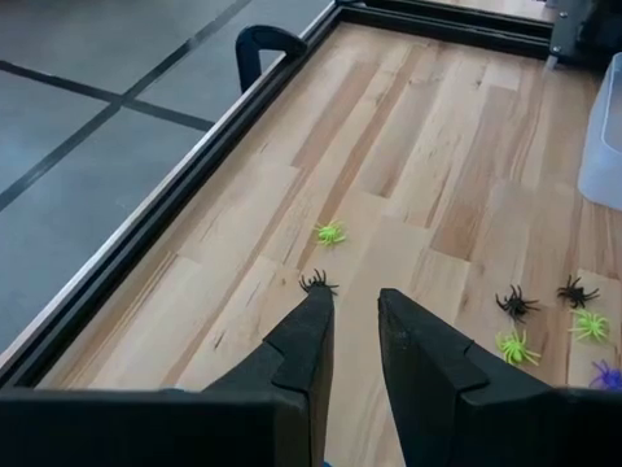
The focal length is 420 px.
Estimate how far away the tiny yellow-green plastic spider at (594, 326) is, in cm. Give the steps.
Real size ≈ 2.5 cm
Edges: (576, 323), (607, 329)
Size in the image = √((607 - 576)² + (329 - 323)²) = 32 px
Distance = focal length × real size / size in the image = 420 × 2.5 / 32 = 32.8 cm
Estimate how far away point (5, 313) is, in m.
1.369
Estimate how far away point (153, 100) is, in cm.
208.4
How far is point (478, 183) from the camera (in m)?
0.436
